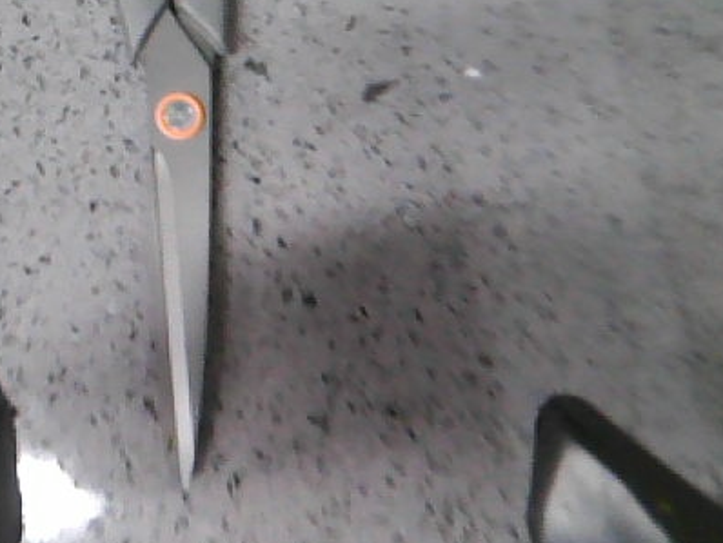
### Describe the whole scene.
A pair of closed scissors with an orange ring around the pivot lies on a grey speckled surface, with the blades pointing toward the bottom of the photo. Dark gripper parts show at the lower left and lower right edges. A soft shadow falls across the middle of the surface, and there is a bright patch of light at the lower left.

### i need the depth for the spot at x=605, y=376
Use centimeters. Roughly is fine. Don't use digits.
Twenty-two centimetres

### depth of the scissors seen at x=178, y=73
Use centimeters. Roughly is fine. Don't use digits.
Twenty centimetres

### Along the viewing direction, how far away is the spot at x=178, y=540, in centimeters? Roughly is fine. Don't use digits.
Twenty-one centimetres

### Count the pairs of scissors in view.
There is one pair of scissors in view.

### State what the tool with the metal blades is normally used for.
It is normally used for cutting materials such as paper or fabric.

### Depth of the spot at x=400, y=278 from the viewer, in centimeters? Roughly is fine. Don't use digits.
Twenty-two centimetres

